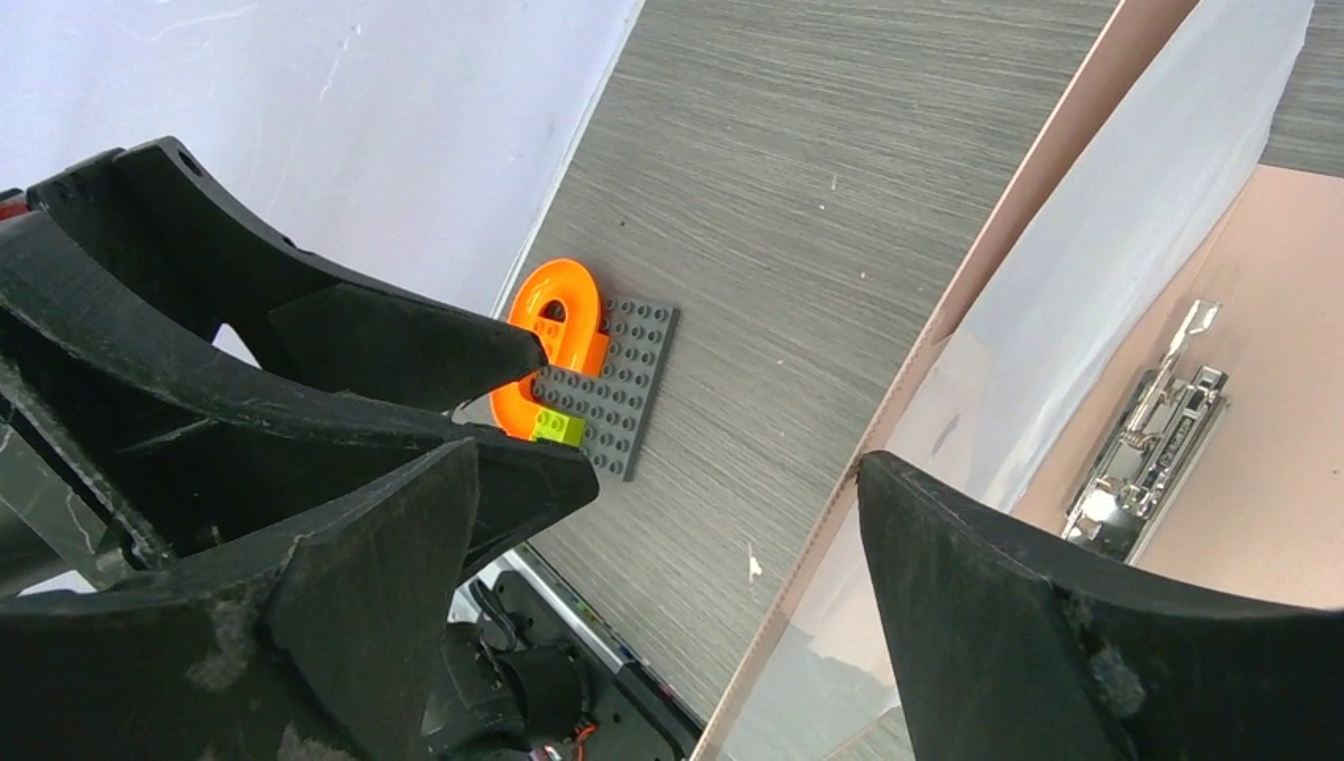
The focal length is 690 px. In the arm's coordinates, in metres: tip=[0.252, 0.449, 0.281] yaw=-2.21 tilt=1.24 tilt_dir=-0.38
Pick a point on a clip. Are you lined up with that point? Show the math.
Clip: pixel (1148, 436)
Going straight down, the gripper lands at: (973, 524)
Gap right in the image ≈ 0.082 m
Gap up in the image ≈ 0.036 m
Image right, in the arm's axes = (cos(yaw), sin(yaw)) = (cos(-2.21), sin(-2.21)) = (-0.597, -0.803)
Image up, in the arm's axes = (-sin(yaw), cos(yaw)) = (0.803, -0.597)
Move = gap right · image right + gap up · image up = 0.082 · (-0.597, -0.803) + 0.036 · (0.803, -0.597) = (-0.020, -0.087) m
Target = tip + move = (0.252, 0.449) + (-0.020, -0.087) = (0.232, 0.362) m
Length of the move = √((-0.020)² + (-0.087)²) = 0.089 m
Lined up (within 0.02 m)? 0.089 ≥ 0.02, so no
